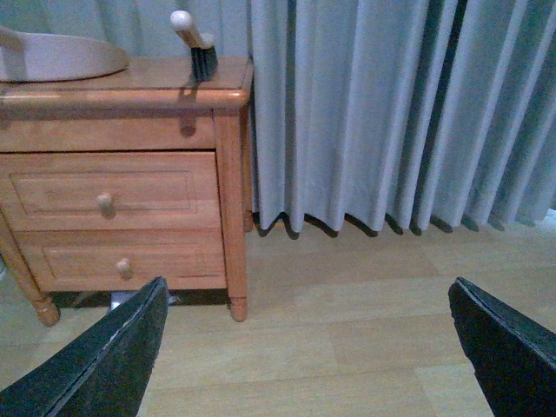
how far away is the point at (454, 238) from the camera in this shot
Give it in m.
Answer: Roughly 1.072 m.
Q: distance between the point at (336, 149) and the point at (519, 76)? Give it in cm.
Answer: Straight line: 45.4 cm.
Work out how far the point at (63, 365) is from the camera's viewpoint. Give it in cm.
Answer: About 6.6 cm.
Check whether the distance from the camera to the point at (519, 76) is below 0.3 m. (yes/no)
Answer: no
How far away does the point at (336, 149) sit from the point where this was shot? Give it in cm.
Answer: Depth: 86.7 cm.
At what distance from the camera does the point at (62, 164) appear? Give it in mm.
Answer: Estimated at 566 mm.
